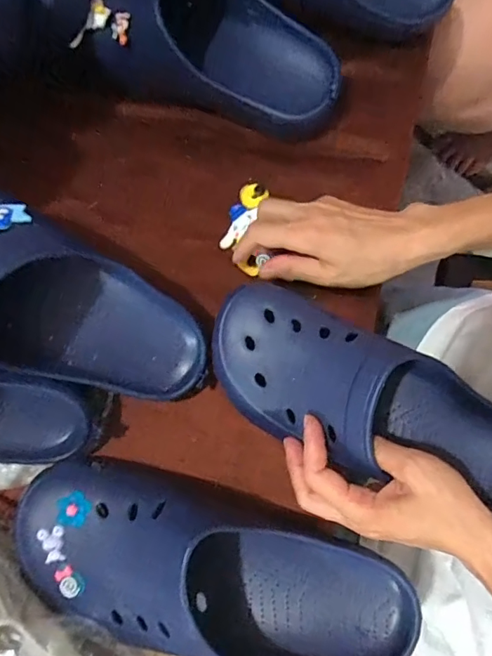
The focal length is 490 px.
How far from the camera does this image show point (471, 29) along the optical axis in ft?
1.849

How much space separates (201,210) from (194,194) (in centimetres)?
1.8

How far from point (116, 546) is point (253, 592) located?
10.9cm

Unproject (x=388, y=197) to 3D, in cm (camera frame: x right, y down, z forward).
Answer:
(13.3, -12.1, 46.6)

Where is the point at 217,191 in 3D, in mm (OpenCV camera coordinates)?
(-28, -131, 489)

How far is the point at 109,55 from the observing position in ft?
1.543

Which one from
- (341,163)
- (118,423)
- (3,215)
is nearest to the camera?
(3,215)

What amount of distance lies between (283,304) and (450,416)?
15.4 centimetres

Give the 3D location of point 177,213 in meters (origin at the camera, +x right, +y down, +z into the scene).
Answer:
(-0.066, -0.110, 0.489)

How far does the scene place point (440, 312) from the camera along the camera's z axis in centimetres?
54.7

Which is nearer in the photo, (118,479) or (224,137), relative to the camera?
(118,479)

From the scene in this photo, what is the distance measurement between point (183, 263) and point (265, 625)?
1.026 feet

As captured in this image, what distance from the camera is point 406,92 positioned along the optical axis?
1.602 feet

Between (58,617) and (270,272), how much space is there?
0.304 meters

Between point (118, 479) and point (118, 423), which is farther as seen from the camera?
point (118, 423)

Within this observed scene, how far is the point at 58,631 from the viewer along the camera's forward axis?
0.341 m

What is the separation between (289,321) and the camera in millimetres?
370

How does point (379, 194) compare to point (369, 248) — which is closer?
point (369, 248)

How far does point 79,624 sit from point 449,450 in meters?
0.303

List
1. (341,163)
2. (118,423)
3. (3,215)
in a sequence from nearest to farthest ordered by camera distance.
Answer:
(3,215), (118,423), (341,163)

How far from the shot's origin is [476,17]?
1.815 ft

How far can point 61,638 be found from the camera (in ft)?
1.111

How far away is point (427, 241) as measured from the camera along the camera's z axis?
0.372 m
